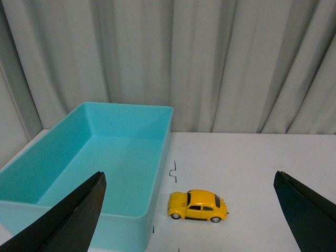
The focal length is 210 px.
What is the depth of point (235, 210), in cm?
39.5
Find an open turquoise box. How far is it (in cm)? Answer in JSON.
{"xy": [95, 158], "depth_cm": 51.4}
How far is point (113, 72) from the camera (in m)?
0.528
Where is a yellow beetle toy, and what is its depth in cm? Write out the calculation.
Location: (199, 205)
Edges: (168, 202), (226, 208)
Size in the image = sqrt((226 - 168)**2 + (208 - 202)**2) = 58 px
Real size ~ 10.4 cm
Distance = focal length * real size / size in the image = 210 * 10.4 / 58 = 37.7 cm
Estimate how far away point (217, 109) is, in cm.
57.3
